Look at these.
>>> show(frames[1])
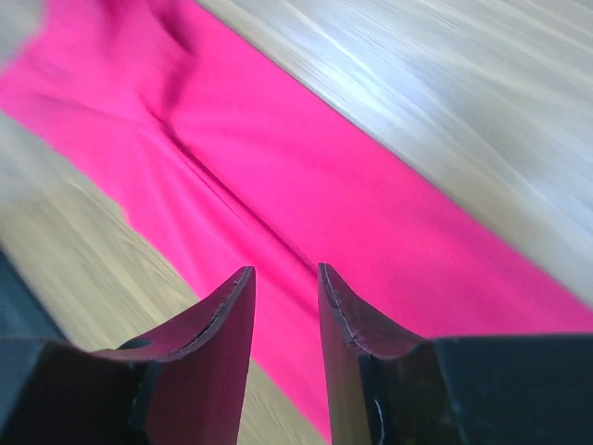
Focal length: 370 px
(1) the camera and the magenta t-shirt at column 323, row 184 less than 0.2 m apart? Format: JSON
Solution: {"estimate": false}
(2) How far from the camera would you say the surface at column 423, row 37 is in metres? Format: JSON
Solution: {"estimate_m": 0.218}
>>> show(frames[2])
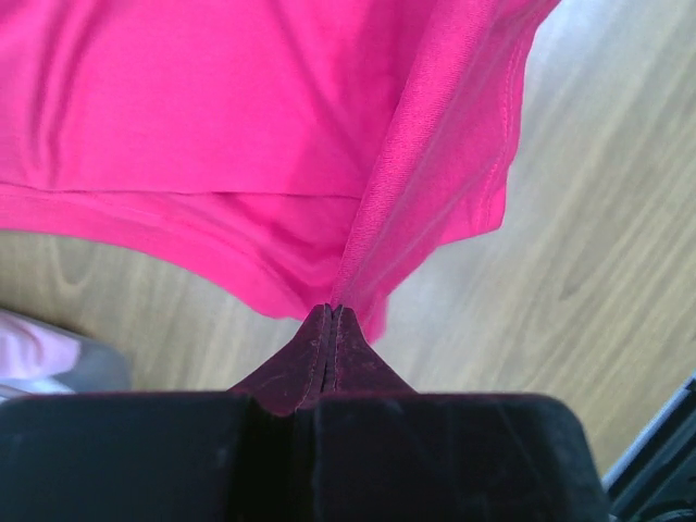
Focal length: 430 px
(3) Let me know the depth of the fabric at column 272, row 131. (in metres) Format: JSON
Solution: {"estimate_m": 0.219}
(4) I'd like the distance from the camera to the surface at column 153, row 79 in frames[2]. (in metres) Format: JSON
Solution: {"estimate_m": 0.213}
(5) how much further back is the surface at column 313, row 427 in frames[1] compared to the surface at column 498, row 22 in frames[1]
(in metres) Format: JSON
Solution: {"estimate_m": 0.099}
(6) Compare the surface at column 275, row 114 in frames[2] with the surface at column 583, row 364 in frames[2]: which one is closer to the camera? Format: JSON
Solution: {"estimate": "surface at column 275, row 114 in frames[2]"}
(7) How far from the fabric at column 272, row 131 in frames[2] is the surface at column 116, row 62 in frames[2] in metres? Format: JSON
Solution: {"estimate_m": 0.083}
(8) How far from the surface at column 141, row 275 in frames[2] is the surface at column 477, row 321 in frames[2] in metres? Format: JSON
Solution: {"estimate_m": 0.206}
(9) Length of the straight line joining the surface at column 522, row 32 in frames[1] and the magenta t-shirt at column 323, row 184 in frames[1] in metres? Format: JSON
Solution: {"estimate_m": 0.142}
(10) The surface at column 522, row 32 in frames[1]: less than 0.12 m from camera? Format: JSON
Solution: {"estimate": false}
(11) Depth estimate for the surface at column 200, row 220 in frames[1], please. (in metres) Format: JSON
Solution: {"estimate_m": 0.321}
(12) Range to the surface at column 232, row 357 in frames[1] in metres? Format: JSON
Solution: {"estimate_m": 0.097}
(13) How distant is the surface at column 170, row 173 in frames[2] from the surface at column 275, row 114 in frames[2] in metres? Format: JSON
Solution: {"estimate_m": 0.064}
